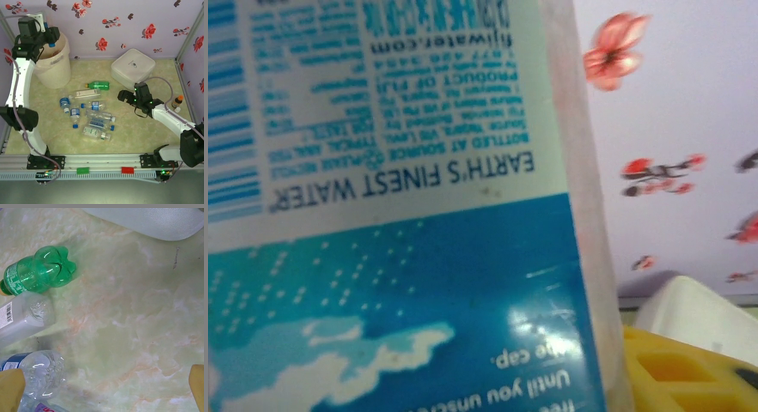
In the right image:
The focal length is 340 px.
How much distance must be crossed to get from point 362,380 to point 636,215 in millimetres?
497

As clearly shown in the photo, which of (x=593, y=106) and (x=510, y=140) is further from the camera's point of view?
(x=593, y=106)

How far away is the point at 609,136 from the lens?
37.5 cm

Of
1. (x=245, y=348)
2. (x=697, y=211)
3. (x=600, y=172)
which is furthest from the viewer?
(x=697, y=211)

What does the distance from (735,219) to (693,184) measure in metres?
0.146

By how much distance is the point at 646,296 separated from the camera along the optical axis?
673 mm

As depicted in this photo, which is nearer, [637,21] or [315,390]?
[315,390]

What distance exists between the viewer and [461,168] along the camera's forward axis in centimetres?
5.3

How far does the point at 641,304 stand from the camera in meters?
0.647

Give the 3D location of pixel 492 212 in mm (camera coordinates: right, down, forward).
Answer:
(2, 1, 54)

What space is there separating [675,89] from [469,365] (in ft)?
1.248

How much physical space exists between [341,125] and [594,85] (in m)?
0.322

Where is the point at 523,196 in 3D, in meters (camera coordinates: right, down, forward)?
(0.007, -0.001, 0.055)

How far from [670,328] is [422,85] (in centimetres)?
57.9

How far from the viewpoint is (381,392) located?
5.2cm

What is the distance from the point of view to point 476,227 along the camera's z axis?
5.4 centimetres

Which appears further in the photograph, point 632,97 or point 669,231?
point 669,231

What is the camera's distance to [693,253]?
585mm

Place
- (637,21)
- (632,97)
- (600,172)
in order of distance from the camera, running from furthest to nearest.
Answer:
(600,172) > (632,97) > (637,21)

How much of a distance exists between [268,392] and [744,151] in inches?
20.80

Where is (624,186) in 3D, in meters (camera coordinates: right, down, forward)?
(0.184, -0.025, 0.437)

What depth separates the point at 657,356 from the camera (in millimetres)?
72

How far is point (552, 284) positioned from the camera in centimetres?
5.6
